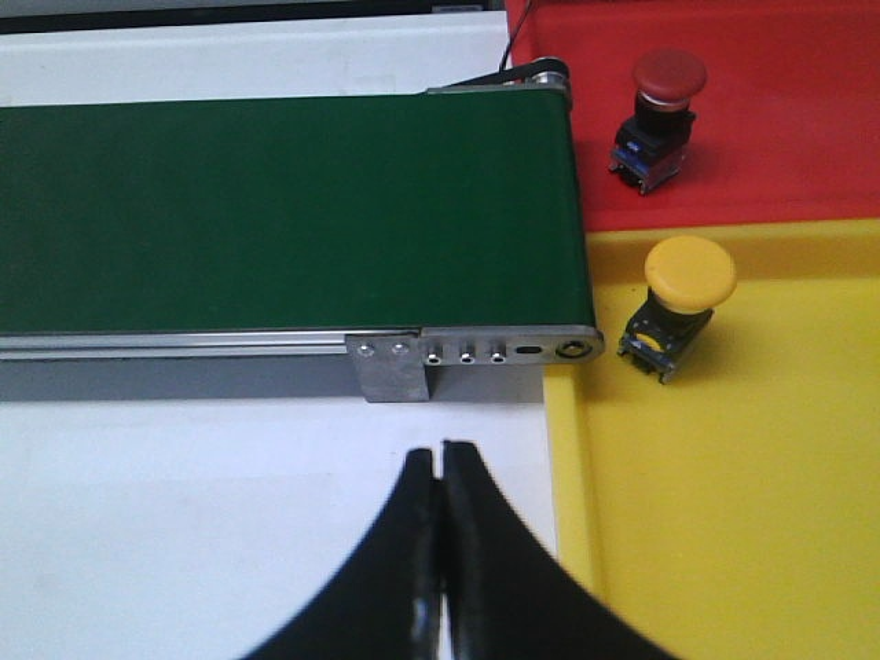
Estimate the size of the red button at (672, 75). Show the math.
Physical size ~ 3.7 cm
Edge pixels: (633, 75), (706, 75)
Size in pixels = 706 - 633 = 73 px
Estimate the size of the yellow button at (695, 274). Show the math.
Physical size ~ 3.7 cm
Edge pixels: (645, 274), (734, 274)
Size in pixels = 734 - 645 = 89 px
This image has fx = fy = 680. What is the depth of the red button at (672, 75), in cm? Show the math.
Distance from the camera = focal length * physical size / size in pixels = 680 * 3.7 / 73 = 34.5 cm
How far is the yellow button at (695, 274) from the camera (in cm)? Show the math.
Distance from the camera = focal length * physical size / size in pixels = 680 * 3.7 / 89 = 28.3 cm
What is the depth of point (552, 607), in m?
0.07
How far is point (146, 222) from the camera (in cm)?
33.5
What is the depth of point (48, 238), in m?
0.33
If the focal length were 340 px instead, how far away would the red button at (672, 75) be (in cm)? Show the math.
Distance from the camera = focal length * physical size / size in pixels = 340 * 3.7 / 73 = 17.2 cm
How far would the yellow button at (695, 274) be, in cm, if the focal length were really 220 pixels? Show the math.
Distance from the camera = focal length * physical size / size in pixels = 220 * 3.7 / 89 = 9.1 cm
